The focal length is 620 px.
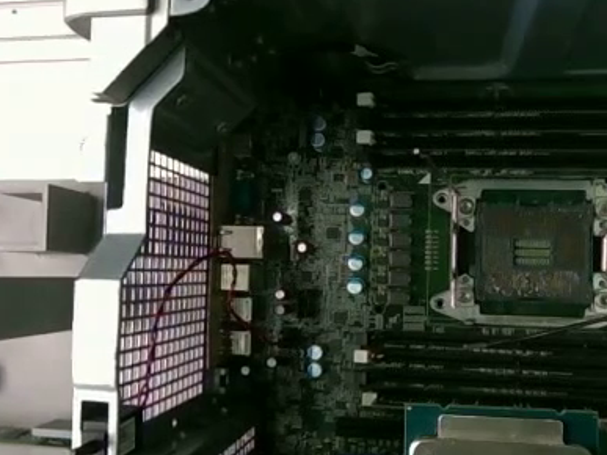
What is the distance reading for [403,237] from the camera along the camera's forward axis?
275 millimetres

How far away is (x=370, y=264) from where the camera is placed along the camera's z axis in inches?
10.91

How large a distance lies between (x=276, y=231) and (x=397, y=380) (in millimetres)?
86

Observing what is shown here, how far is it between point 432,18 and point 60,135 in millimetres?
206

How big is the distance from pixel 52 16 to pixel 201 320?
0.614 ft

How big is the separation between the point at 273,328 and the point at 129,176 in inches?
4.53

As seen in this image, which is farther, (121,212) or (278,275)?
(278,275)

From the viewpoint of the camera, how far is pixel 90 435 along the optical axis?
175 mm

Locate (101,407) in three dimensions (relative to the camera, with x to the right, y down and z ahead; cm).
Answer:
(-5.7, 5.1, 17.7)

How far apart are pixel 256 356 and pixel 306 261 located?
0.161 feet

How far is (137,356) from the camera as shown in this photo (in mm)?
193

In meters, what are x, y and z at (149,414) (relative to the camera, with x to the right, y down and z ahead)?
(-0.051, 0.063, 0.208)

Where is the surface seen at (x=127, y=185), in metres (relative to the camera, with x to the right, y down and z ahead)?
(-0.054, -0.013, 0.194)

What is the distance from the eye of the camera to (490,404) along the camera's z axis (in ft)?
0.848

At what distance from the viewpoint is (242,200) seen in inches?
11.37

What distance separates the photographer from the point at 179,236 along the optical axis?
9.27 inches

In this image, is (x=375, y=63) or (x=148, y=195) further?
(x=375, y=63)

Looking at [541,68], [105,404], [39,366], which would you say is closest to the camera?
[105,404]

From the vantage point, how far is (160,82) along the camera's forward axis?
0.195 m

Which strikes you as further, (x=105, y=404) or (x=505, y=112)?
(x=505, y=112)

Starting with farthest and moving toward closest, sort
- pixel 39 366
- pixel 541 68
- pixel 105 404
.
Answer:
pixel 39 366 > pixel 541 68 > pixel 105 404

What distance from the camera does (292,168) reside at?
0.955 feet

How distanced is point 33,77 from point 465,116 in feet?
0.729
